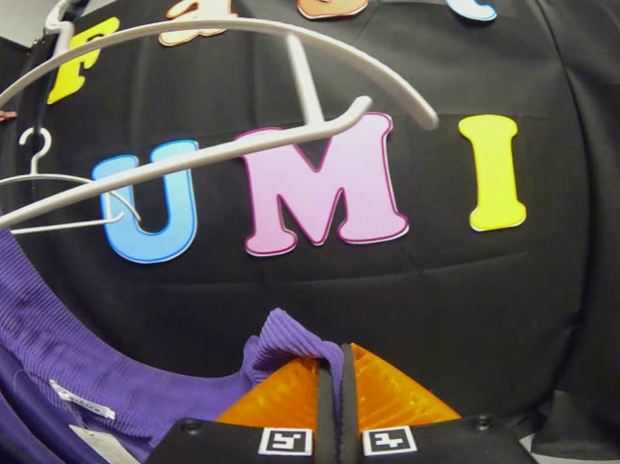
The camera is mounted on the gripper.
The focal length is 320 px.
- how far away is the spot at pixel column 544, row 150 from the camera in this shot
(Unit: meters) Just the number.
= 0.573
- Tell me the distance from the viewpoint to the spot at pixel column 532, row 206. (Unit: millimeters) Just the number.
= 591
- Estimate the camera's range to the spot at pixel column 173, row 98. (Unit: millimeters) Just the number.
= 643
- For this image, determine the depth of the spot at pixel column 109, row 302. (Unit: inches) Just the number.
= 27.4
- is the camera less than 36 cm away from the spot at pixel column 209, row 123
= No.
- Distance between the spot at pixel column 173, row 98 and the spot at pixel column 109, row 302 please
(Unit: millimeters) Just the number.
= 628
